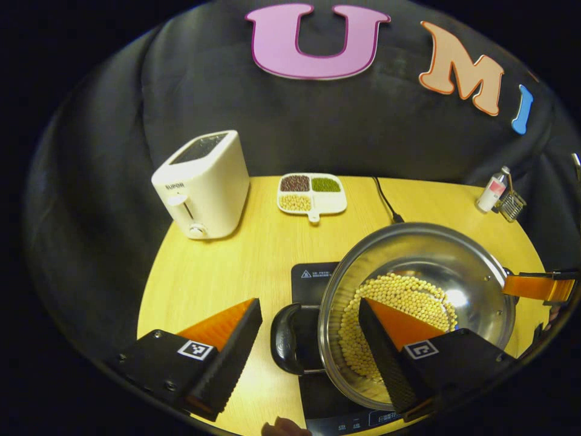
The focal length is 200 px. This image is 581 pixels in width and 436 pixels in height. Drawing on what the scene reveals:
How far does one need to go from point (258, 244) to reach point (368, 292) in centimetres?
20.8

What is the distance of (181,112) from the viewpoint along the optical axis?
34.8 centimetres

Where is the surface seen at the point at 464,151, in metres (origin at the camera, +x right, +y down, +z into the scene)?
(0.554, -0.256, 0.399)

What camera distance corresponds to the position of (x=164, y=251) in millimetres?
317

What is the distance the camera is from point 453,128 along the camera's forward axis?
1.125ft

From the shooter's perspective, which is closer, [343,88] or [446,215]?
[343,88]

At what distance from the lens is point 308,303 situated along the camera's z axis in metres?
0.215

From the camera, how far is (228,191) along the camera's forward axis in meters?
0.303

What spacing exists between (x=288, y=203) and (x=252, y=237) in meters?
0.113

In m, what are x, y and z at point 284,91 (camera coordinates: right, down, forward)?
(-0.022, -0.308, 0.334)

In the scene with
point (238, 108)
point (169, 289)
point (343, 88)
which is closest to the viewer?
point (169, 289)

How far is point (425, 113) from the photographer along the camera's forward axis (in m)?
0.332

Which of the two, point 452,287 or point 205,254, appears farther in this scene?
point 205,254

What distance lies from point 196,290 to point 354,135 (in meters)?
0.493

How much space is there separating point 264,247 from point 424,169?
536 mm

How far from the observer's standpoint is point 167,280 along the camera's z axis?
273 mm

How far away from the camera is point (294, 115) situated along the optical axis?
38.2 centimetres

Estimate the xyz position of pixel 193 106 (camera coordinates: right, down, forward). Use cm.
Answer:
(-23.8, -29.7, 34.5)

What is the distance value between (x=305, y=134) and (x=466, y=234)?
50.6 centimetres

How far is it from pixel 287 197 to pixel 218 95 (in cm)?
31.9

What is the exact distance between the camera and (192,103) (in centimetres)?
33.7

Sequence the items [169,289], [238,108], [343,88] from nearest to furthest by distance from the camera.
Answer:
[169,289], [343,88], [238,108]

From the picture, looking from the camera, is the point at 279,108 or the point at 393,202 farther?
the point at 393,202
